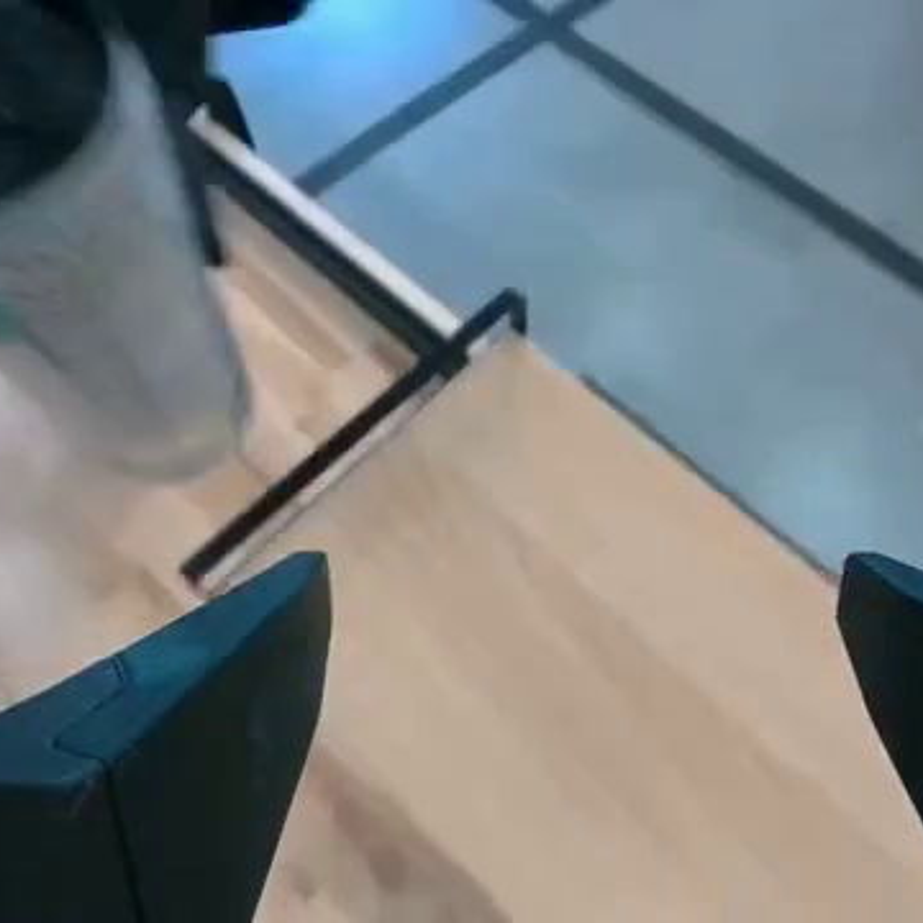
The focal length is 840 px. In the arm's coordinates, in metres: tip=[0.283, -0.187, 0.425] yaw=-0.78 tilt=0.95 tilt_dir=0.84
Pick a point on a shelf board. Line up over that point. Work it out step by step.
Shelf board: pixel (560, 590)
Going straight down, the gripper lands at: (600, 876)
Offset right in the picture ≈ -0.014 m
Offset up in the picture ≈ 0.116 m
Picture right, in the arm's axes = (cos(yaw), sin(yaw)) = (cos(-0.78), sin(-0.78)) = (0.711, -0.703)
Picture up, in the arm's axes = (-sin(yaw), cos(yaw)) = (0.703, 0.711)
Move = offset right × picture right + offset up × picture up = -0.014 × (0.711, -0.703) + 0.116 × (0.703, 0.711) = (0.072, 0.092) m
Target = tip + move = (0.283, -0.187) + (0.072, 0.092) = (0.355, -0.095) m
Distance to move = √(0.072² + 0.092²) = 0.117 m
Lined up before the move (within 0.02 m)? 0.117 ≥ 0.02, so no
